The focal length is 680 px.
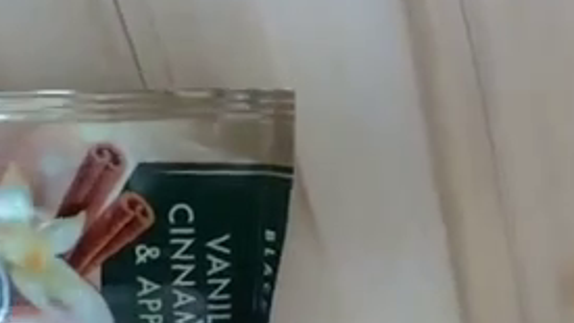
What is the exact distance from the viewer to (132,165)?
0.377 ft

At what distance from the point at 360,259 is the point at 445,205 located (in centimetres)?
2.0

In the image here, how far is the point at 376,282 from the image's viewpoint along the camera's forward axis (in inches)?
5.42

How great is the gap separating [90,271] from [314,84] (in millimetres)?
53

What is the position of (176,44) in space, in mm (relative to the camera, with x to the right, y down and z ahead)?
(-20, -20, 121)

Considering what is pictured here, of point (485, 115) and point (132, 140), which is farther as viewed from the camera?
point (485, 115)

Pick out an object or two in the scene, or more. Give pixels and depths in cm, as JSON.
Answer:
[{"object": "pale sachet", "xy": [51, 253], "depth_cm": 11.6}]

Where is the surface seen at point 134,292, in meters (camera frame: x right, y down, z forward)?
(-0.027, 0.023, 0.118)

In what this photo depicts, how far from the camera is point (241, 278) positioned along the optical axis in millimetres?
117

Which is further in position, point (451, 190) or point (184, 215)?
point (451, 190)

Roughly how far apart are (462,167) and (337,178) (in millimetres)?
25

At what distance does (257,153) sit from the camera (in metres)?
0.12

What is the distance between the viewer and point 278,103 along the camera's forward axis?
0.12 m

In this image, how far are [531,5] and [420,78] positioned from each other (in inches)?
0.92

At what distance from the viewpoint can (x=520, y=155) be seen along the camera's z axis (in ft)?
0.45

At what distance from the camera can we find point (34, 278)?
0.12m

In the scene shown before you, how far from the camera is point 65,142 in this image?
113 millimetres
